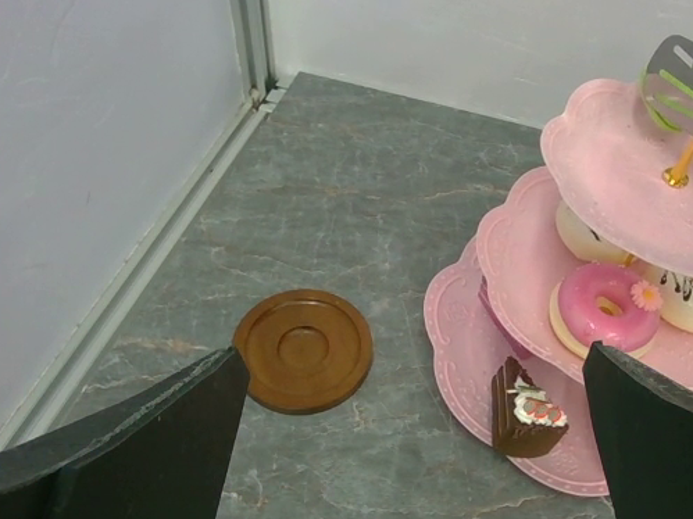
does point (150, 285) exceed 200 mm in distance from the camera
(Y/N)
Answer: Y
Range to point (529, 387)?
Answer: 416 mm
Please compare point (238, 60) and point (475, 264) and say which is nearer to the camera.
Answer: point (475, 264)
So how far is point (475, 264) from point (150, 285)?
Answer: 280 mm
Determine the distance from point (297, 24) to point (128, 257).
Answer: 317 mm
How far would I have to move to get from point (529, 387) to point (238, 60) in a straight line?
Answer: 500 mm
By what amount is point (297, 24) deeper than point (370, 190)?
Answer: 91 mm
